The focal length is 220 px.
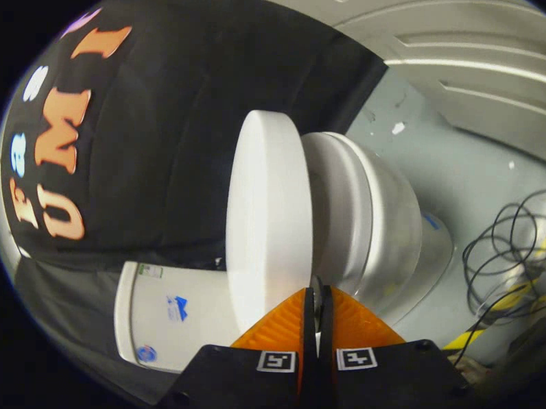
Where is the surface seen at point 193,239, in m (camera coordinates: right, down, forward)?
(-0.454, 0.221, 1.195)

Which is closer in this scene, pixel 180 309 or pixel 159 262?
pixel 180 309

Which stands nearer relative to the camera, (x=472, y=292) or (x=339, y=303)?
(x=339, y=303)

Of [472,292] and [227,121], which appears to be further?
[227,121]

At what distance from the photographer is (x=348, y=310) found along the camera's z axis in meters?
0.107

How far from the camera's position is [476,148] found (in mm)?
362

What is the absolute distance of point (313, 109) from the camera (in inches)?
35.31

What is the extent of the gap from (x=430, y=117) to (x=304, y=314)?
712 mm

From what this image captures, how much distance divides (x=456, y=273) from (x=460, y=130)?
1.396 ft

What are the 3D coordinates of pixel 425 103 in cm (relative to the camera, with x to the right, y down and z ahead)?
(47.0, -37.8, 52.7)

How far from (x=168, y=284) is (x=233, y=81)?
0.812 meters

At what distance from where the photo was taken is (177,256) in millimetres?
1188

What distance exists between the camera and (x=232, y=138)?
2.968 feet

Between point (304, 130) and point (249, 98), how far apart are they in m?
0.302

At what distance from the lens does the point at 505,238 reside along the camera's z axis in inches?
10.15

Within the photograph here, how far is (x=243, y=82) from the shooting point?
29.92 inches

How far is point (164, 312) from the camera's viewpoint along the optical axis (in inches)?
16.34

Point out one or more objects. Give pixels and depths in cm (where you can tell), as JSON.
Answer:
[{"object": "floor", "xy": [453, 158], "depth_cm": 42.8}, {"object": "toilet lid", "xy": [268, 218]}, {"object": "tank", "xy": [172, 314], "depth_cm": 41.3}, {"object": "bowl", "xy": [378, 218]}]
